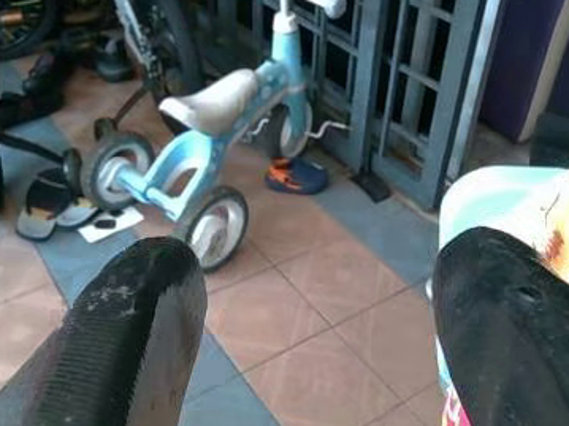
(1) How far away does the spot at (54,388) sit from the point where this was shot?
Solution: 62 millimeters, roughly.
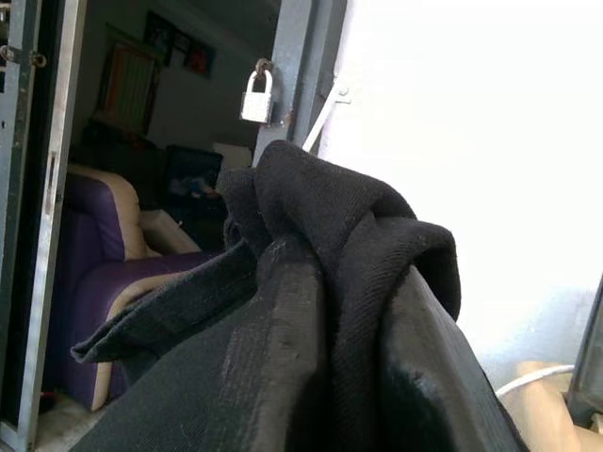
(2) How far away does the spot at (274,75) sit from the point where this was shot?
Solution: 651 millimeters, roughly.
